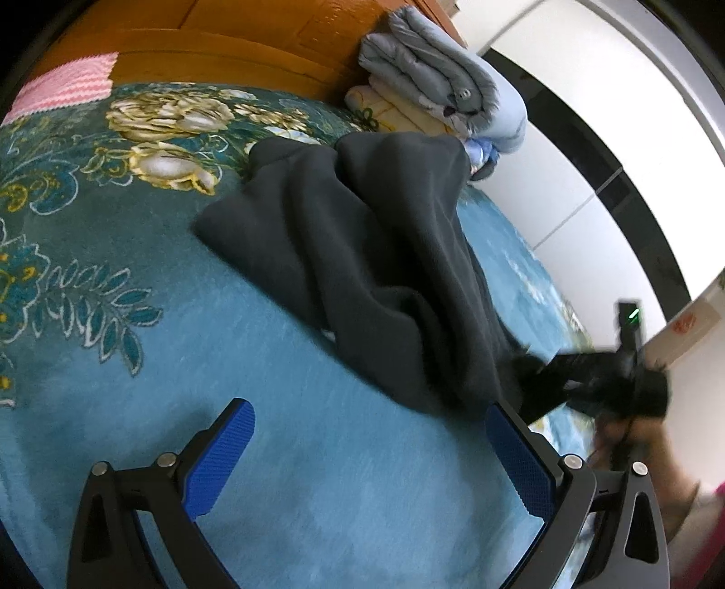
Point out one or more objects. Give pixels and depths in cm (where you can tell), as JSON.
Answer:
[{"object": "dark fleece garment", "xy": [362, 253], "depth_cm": 22.1}, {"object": "wooden headboard", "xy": [254, 41]}]

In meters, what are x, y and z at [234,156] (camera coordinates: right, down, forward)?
(-0.163, -0.199, 0.274)

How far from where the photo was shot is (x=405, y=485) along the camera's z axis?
168 millimetres

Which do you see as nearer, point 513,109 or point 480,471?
point 480,471

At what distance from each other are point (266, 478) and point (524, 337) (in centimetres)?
48.0

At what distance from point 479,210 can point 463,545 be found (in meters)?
1.001

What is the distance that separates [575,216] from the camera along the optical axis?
120.5 centimetres

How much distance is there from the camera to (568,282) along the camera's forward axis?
1368 millimetres

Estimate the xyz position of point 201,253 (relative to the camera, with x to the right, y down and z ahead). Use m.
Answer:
(-0.123, -0.048, 0.178)

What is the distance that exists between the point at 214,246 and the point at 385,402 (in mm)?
177

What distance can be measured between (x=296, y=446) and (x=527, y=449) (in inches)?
4.76

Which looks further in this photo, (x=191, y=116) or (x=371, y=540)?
(x=191, y=116)

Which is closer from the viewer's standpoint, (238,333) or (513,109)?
(238,333)

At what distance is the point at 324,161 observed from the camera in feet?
0.794

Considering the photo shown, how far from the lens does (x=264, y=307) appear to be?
0.613 ft

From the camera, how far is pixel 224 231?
185 mm

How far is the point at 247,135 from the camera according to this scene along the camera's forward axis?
0.315 m

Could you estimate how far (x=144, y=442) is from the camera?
0.306ft
